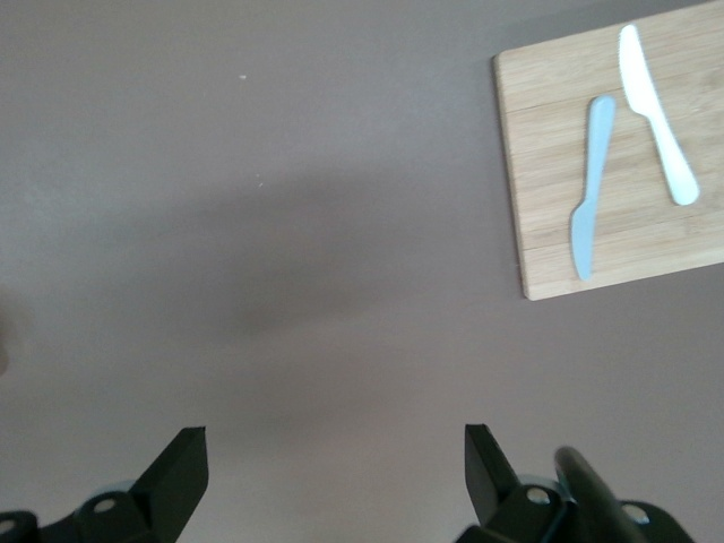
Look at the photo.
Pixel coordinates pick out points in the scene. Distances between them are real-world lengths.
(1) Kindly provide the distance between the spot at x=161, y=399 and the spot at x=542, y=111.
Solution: 49.5 centimetres
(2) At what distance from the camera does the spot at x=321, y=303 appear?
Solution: 45.9 centimetres
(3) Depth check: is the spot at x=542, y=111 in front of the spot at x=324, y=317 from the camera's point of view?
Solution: Yes
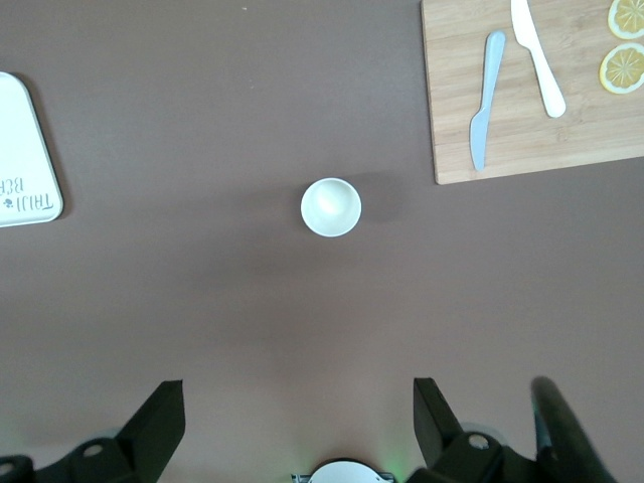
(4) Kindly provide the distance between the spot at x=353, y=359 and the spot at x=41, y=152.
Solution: 58.6 centimetres
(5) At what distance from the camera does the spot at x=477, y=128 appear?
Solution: 52.3 centimetres
